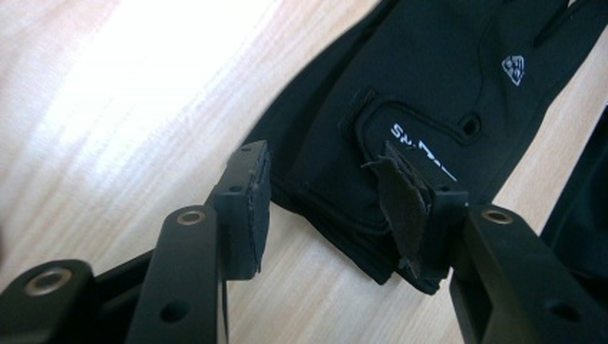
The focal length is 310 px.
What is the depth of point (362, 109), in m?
0.14
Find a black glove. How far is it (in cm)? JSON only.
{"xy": [399, 125], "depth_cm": 13.9}
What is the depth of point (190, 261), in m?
0.06
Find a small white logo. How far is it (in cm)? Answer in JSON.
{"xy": [514, 60], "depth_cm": 16.6}
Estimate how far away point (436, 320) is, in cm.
15.5
